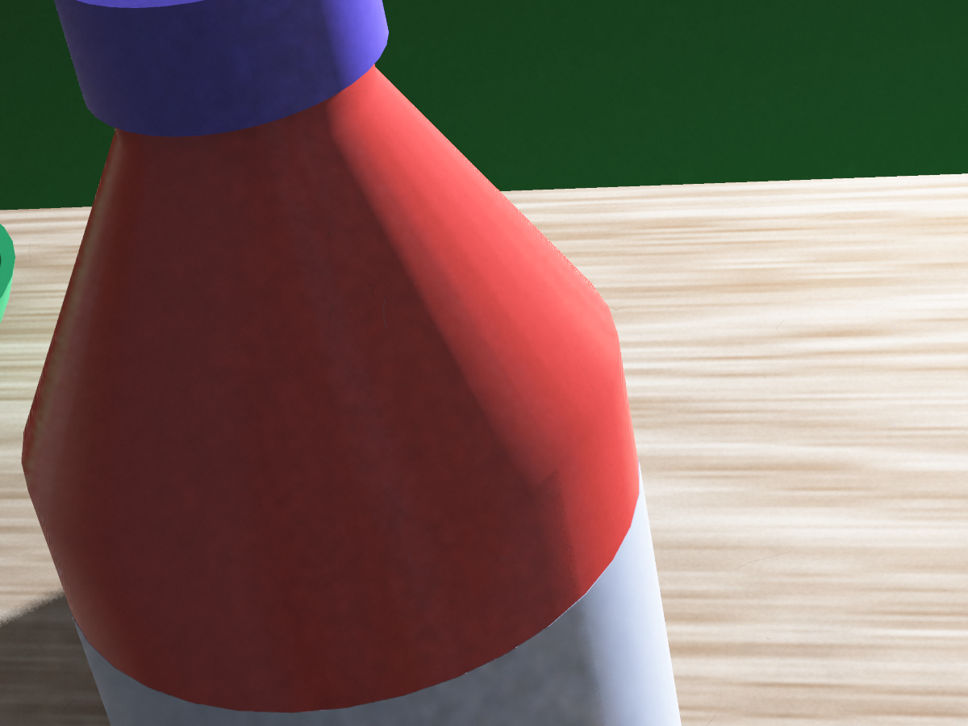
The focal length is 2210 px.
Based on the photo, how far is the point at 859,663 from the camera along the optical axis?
356mm

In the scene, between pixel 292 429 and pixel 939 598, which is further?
pixel 939 598

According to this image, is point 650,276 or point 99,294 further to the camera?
point 650,276

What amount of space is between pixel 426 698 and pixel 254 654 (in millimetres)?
18

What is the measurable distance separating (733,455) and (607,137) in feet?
8.114

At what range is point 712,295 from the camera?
0.451 m

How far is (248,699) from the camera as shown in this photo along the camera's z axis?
0.218 meters

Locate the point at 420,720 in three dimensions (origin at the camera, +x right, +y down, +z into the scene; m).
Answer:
(-0.006, 0.036, 0.220)

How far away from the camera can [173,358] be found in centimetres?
20.9

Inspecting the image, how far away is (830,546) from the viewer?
381mm

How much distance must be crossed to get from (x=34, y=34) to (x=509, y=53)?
80.6 centimetres

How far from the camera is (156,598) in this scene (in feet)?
0.703

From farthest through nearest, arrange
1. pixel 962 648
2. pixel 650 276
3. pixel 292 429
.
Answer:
pixel 650 276 > pixel 962 648 > pixel 292 429

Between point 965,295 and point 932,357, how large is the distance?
2.2cm

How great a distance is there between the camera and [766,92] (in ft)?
9.469

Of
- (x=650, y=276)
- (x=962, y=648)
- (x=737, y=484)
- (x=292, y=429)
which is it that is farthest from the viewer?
(x=650, y=276)

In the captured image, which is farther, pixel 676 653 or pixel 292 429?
pixel 676 653

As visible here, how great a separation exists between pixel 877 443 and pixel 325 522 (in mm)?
213

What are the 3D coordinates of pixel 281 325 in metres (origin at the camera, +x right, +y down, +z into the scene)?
(-0.019, -0.003, 0.206)

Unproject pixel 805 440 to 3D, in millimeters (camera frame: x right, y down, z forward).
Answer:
(59, 14, 406)

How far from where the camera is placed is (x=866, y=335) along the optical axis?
0.430 meters

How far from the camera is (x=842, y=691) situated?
0.352 metres
